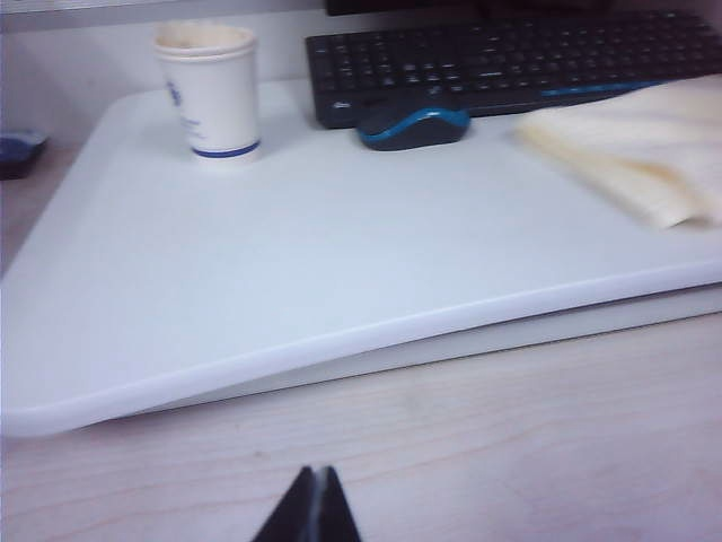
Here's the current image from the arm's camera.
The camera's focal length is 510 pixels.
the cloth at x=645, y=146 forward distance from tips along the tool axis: 0.308 m
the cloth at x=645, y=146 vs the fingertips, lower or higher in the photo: higher
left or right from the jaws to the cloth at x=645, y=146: right
